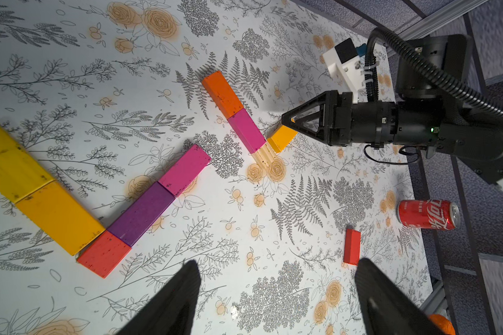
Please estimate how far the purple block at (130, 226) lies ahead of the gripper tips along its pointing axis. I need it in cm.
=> Approximately 9.3cm.
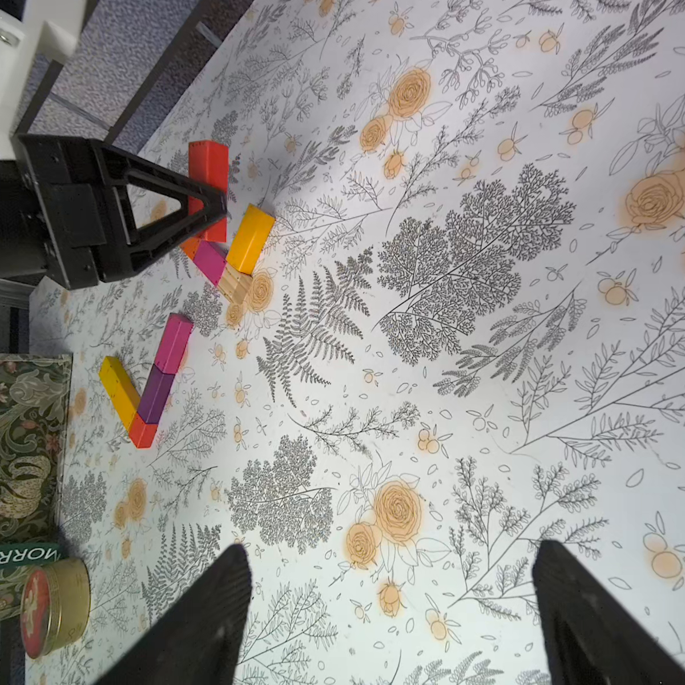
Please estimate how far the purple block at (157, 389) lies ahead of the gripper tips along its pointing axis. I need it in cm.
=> Approximately 30.5cm.
